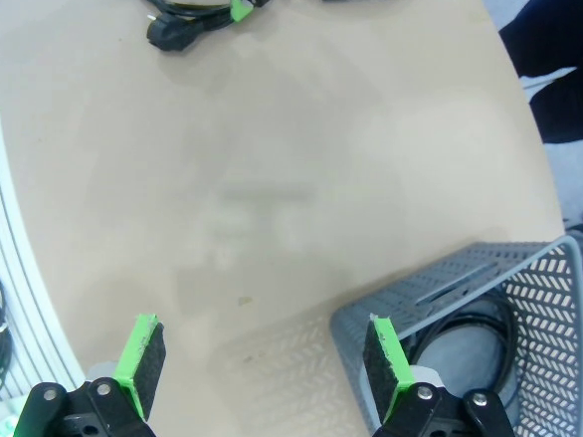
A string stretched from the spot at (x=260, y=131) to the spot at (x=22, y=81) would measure 0.274 m.
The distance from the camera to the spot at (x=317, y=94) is 0.339 m.
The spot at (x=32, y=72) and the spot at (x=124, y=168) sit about 0.168 m from each other.
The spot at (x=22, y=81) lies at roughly 0.296 m from the camera.
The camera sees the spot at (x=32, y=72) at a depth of 0.297 m.
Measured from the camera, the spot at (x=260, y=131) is 0.331 m away.
